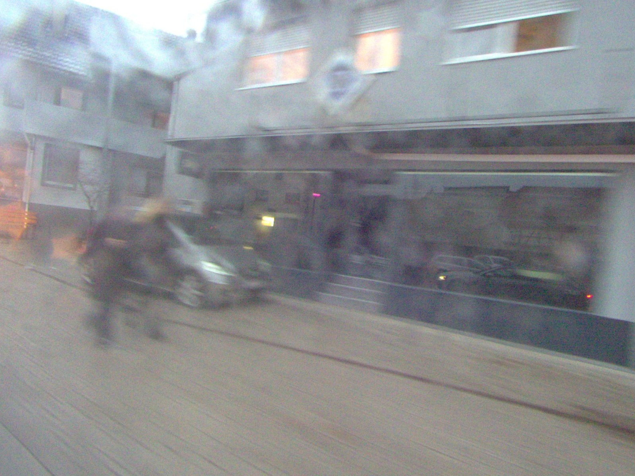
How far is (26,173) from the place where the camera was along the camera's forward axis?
51.1 feet

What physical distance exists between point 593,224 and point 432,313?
606 cm

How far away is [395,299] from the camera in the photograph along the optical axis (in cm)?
735

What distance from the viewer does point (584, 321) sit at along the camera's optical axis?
18.8 feet

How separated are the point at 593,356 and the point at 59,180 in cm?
1829

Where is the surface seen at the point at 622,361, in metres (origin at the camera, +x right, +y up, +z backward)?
(4.46, -1.74, -5.44)

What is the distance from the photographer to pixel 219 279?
21.3ft

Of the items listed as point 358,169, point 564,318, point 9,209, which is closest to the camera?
point 564,318

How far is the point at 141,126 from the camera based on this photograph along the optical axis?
55.9 feet

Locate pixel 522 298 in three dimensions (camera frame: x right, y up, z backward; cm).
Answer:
(342, -97, -633)

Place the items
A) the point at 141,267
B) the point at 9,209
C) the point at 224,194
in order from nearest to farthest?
the point at 141,267, the point at 224,194, the point at 9,209

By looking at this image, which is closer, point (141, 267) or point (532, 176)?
point (141, 267)

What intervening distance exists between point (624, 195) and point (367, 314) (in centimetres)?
450

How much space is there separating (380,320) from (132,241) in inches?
165

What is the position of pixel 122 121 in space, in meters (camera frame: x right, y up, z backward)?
(-8.71, 5.04, -18.25)

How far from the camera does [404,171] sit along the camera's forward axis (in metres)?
7.41

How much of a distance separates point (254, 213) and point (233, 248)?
15.4 feet

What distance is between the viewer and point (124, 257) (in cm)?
448

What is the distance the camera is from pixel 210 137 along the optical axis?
10.0 meters

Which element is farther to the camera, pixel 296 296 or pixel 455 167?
pixel 296 296

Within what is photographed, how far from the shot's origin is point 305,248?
913 cm

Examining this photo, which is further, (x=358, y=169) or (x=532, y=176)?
(x=358, y=169)

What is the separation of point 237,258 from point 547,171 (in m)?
5.31
